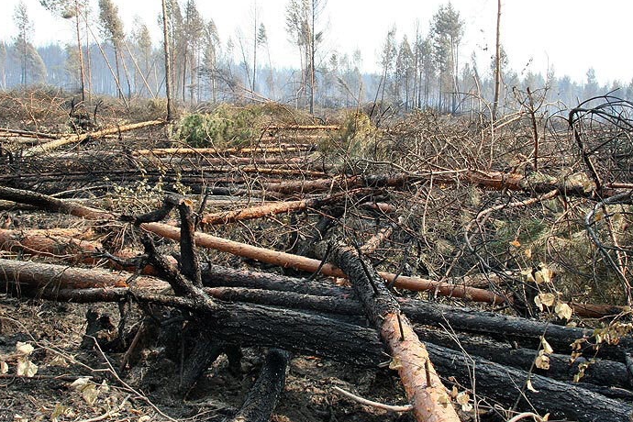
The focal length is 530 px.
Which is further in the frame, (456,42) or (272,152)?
(456,42)

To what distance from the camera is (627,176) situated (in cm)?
346

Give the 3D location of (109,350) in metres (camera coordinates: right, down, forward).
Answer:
(-1.39, 0.94, 3.57)

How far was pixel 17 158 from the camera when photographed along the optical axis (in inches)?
266

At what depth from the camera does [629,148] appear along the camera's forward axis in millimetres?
3481

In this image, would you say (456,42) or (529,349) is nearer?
(529,349)

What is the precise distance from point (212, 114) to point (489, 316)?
835 centimetres

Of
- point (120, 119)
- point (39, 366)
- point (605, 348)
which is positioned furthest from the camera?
point (120, 119)

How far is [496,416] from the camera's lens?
287 cm

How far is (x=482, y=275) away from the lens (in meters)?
3.71

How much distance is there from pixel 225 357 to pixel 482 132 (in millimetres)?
2734

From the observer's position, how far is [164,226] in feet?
13.2

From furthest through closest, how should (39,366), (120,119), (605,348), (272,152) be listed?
(120,119), (272,152), (39,366), (605,348)

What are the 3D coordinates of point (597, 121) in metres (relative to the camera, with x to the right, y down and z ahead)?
(1.86, -0.59, 3.43)

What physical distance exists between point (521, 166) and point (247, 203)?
7.58 feet

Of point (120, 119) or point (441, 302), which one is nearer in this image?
point (441, 302)

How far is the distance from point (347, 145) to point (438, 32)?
4131cm

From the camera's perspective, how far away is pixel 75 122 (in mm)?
9741

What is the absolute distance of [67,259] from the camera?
3831 millimetres

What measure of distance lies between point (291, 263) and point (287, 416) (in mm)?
1231

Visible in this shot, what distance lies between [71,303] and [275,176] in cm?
295

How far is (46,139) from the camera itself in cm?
888

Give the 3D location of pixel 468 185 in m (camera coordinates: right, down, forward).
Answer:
(1.21, -0.20, 4.16)
